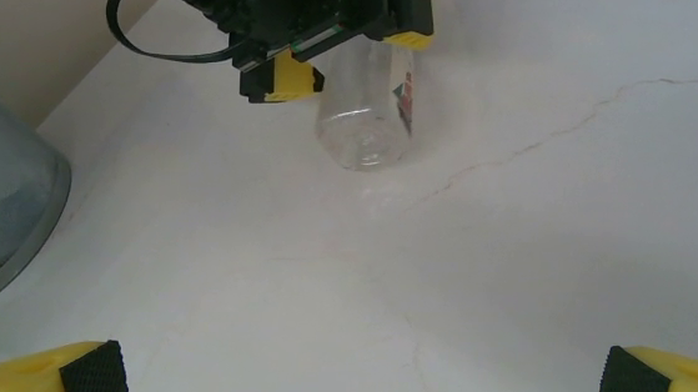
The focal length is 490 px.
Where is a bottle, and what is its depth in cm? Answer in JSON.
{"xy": [367, 95], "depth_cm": 33.0}
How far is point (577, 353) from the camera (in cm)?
25.4
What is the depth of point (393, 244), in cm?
33.3
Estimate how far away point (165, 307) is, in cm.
37.9
